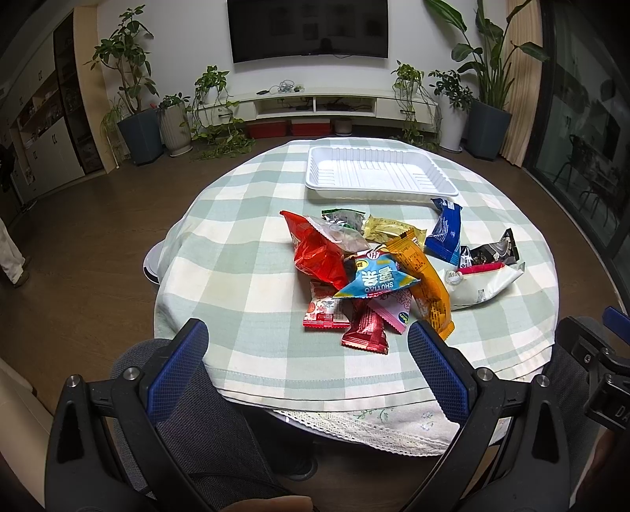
depth from camera for the surface at (507, 203)
Tell me briefly.
Answer:
Its depth is about 40.3 cm.
depth from camera for the checked tablecloth at (236, 252)
Tell me briefly.
Answer:
Its depth is about 32.1 cm.
depth from camera for the surface at (198, 101)
Tell me briefly.
Answer:
Its depth is about 166.7 cm.
depth from camera for the surface at (284, 296)
Tell me briefly.
Answer:
Its depth is about 27.0 cm.
